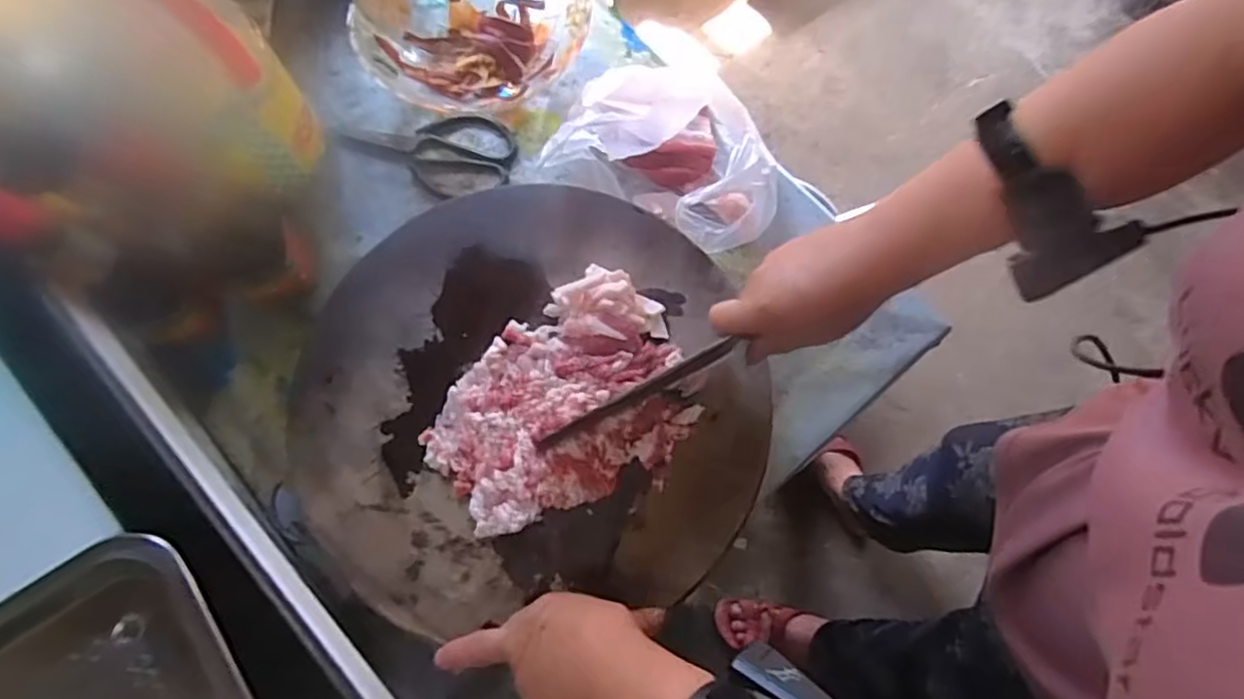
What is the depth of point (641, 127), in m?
0.54
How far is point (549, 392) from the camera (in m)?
0.51
